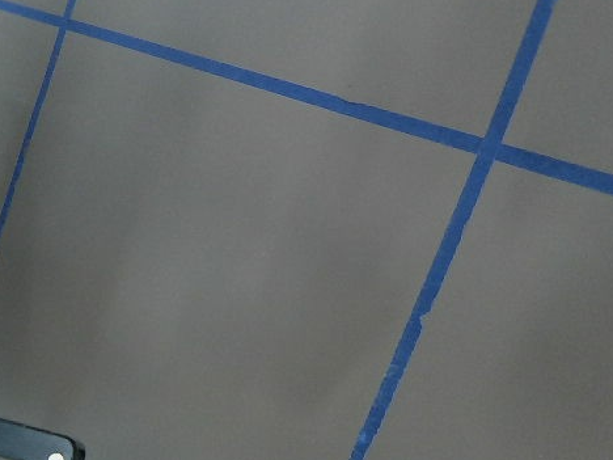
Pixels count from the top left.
I need to know which of point (218,351) and point (519,357) is farther from the camera. Looks like point (218,351).
How far does point (101,353) lie from the point of view of this shot, in metres? Roughly 0.486m.
Let me know whether point (345,180) is farther from the camera than 0.2m. Yes or no? yes
Estimate how far from the lens point (508,206) is. Report lengths in metres. Estimated at 0.344m.
Point (478,207) is how far from point (218,351), in metres? approx 0.205m
How far does point (590,405) lie from the point of view of this shot, in metres? 0.316m.
